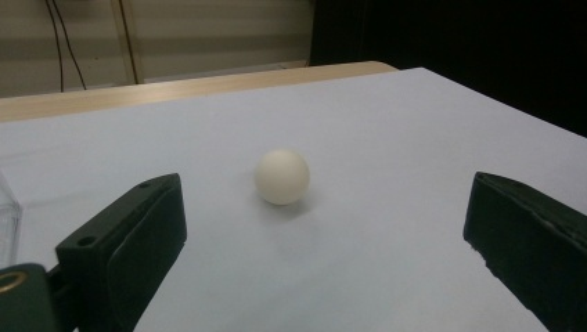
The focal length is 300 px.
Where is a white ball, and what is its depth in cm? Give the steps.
Location: (281, 172)
Edges: (255, 177), (309, 177)
Span in the image = 309 - 255 = 54 px
Actual span ≈ 3.7 cm
Distance from the camera = focal length · actual span / span in the image = 300 · 3.7 / 54 = 20.6 cm
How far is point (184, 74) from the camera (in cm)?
143.4
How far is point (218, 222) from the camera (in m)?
0.20
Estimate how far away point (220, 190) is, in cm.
22.6
